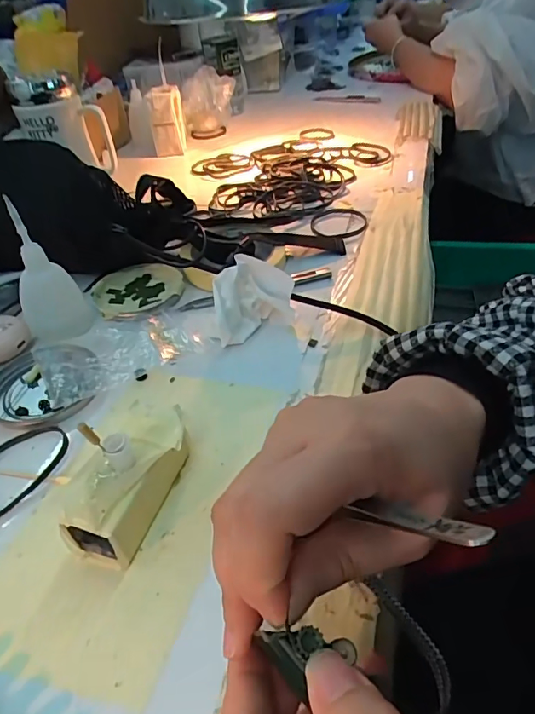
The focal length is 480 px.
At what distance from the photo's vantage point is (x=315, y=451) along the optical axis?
0.16 meters

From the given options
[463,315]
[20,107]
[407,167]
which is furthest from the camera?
[463,315]

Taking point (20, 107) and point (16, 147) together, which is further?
point (20, 107)

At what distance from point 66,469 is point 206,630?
131mm

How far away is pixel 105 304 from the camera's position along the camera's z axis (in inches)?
17.31

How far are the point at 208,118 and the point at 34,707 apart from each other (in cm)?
82.6

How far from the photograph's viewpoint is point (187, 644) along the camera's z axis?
0.22 m

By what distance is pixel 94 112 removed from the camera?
576 mm

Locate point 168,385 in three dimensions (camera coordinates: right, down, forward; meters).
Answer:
(-0.071, 0.020, 0.348)

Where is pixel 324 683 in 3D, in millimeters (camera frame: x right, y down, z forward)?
(16, 92, 137)

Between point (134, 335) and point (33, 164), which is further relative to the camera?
point (33, 164)

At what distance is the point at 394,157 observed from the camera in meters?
0.66

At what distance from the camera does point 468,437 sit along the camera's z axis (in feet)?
0.65

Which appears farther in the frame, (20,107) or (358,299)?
(20,107)

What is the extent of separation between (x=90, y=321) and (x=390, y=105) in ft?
2.45

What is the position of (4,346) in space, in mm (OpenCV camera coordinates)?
(-204, -8, 376)

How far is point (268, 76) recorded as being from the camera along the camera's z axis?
1.07 meters

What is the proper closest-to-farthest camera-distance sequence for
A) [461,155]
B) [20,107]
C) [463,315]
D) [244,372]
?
[244,372]
[20,107]
[463,315]
[461,155]

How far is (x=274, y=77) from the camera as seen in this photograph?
1088 mm

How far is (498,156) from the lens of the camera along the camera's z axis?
975 mm

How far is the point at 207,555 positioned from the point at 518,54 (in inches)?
35.84

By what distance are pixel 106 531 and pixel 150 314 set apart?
0.22 meters

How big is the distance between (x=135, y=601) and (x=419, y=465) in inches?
6.09
